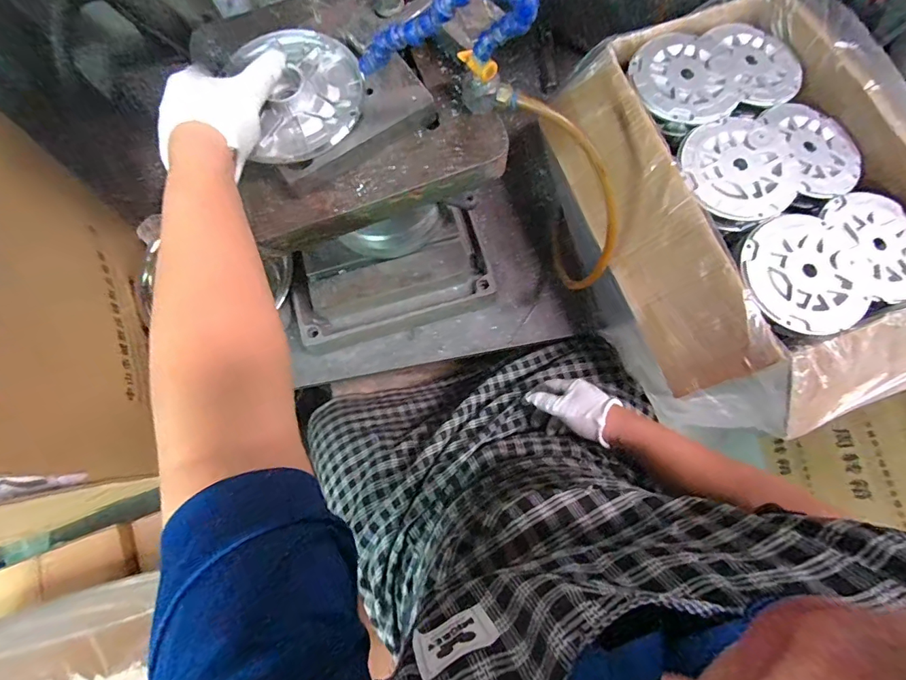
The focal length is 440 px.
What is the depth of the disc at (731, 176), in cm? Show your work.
Opposite edges: (680, 169), (798, 169)
Real span ~ 14.0 cm
Apparent span = 798 - 680 = 118 px
Depth = focal length * real span / apparent span = 440 * 14.0 / 118 = 52.2 cm
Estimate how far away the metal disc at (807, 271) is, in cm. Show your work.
Opposite edges: (767, 221), (835, 334)
Real span ~ 14.5 cm
Apparent span = sqrt((835 - 767)**2 + (334 - 221)**2) = 132 px
Depth = focal length * real span / apparent span = 440 * 14.5 / 132 = 48.3 cm
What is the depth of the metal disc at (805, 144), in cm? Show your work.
Opposite edges: (788, 103), (841, 195)
Real span ~ 13.2 cm
Apparent span = sqrt((841 - 788)**2 + (195 - 103)**2) = 106 px
Depth = focal length * real span / apparent span = 440 * 13.2 / 106 = 54.8 cm
